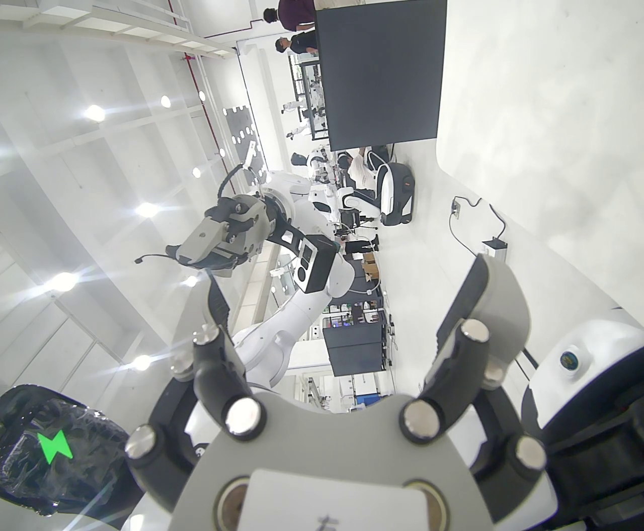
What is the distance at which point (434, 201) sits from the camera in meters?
2.226

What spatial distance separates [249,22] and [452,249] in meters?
6.387

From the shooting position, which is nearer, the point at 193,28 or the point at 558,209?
the point at 558,209

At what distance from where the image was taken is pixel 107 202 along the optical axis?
137.04 inches

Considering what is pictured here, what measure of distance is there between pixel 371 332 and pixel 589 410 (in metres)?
3.650

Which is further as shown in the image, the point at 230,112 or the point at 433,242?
the point at 230,112

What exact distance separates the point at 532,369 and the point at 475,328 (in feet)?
5.216

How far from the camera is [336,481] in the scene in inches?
1.78

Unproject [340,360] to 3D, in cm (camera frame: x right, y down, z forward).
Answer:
(16.2, 200.8, 444.3)

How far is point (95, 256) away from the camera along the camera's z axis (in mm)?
3185

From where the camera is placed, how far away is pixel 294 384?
5365 mm

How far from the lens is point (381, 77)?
134.1cm

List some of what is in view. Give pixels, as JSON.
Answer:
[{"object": "zip tie", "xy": [140, 260]}]

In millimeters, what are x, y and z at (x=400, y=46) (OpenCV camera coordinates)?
(358, -1102, 1248)

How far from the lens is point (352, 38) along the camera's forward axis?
1247mm

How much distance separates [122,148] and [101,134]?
0.362 metres

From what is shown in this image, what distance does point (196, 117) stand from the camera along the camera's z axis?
17.639ft

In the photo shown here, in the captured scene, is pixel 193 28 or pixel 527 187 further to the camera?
pixel 193 28
